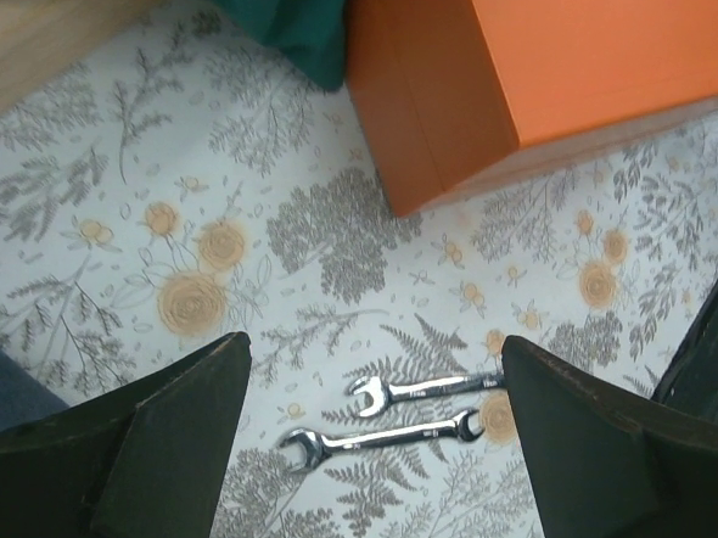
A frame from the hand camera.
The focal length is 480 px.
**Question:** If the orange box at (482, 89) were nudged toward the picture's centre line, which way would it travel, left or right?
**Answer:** left

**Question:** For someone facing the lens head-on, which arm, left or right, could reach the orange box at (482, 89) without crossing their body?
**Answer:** left

